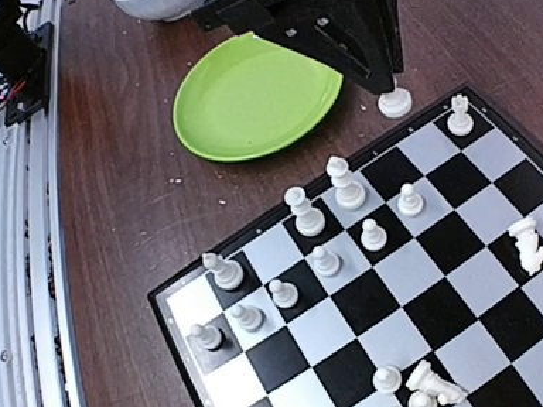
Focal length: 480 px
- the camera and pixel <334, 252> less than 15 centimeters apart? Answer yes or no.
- No
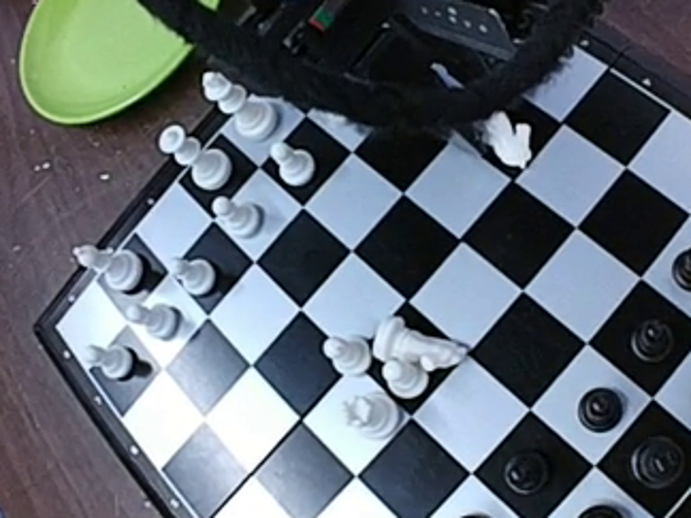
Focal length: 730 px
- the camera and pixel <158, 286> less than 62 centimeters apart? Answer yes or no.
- Yes
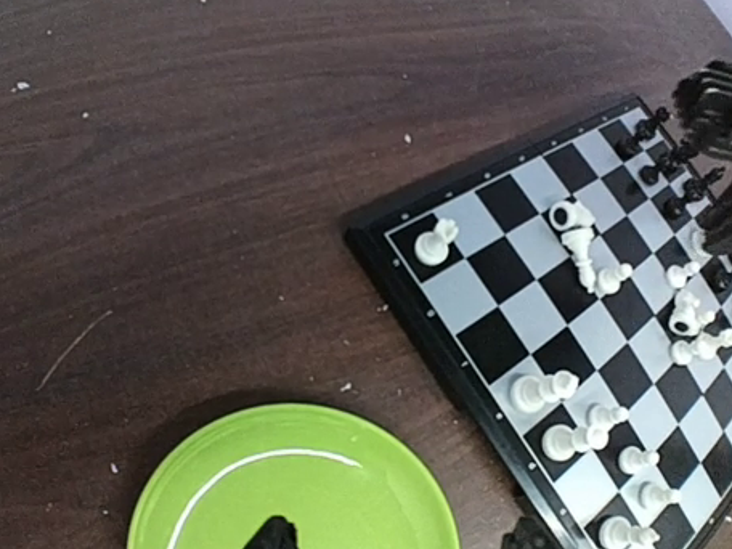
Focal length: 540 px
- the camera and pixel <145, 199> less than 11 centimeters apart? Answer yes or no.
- No
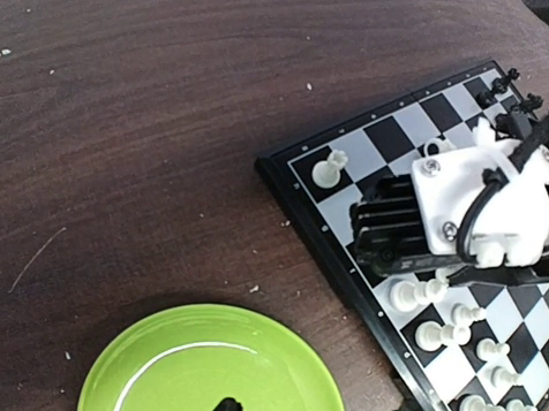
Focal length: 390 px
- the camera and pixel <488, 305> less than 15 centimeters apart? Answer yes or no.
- No
